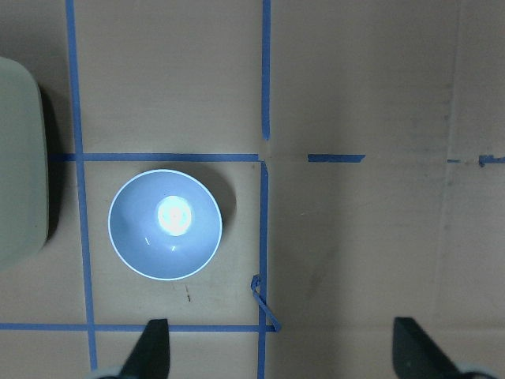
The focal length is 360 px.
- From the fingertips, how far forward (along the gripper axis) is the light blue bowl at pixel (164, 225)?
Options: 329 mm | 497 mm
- 329 mm
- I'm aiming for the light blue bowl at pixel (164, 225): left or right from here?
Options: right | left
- left
